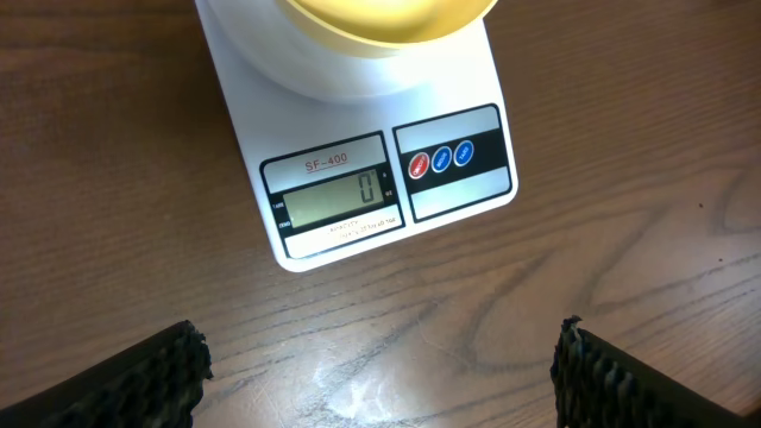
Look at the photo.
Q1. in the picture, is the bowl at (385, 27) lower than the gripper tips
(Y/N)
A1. N.

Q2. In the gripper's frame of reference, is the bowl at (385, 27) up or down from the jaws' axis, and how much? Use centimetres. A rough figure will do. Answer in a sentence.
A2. The up/down offset of the bowl at (385, 27) from the tool axis, in the gripper's own frame, is 7 cm up.

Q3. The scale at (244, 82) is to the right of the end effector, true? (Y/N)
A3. N

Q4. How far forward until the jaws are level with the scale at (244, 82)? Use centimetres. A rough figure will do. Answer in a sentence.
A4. Projected onto the approach axis, the distance from the fingertips to the scale at (244, 82) comes to 13 cm.

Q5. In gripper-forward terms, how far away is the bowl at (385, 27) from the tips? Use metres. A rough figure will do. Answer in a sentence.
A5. Along the tool axis, the bowl at (385, 27) sits beyond the tool tip by 0.14 m.

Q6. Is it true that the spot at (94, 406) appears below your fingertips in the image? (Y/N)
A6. Y.

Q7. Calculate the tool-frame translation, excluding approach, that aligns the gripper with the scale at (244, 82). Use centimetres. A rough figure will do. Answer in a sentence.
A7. To center the scale at (244, 82) on the tool axis, the gripper moves 7 cm left and 5 cm up.

